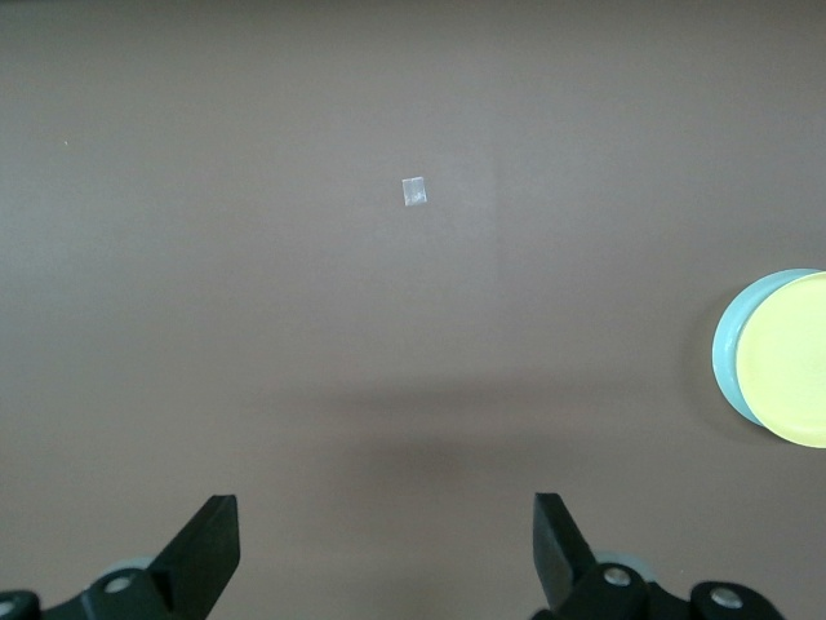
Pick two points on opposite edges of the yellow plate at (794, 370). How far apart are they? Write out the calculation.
Real size ≈ 15.3 cm
Edge pixels: (780, 288), (780, 435)
Size in pixels = 435 − 288 = 147 px
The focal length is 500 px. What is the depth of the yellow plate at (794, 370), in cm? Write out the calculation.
Distance from the camera = focal length × real size ÷ size in pixels = 500 × 15.3 ÷ 147 = 52.0 cm
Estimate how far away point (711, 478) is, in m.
0.56
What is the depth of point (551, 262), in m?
0.56
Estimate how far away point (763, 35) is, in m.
0.52
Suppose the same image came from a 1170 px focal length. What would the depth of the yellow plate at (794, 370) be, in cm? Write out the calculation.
Distance from the camera = focal length × real size ÷ size in pixels = 1170 × 15.3 ÷ 147 = 121.8 cm
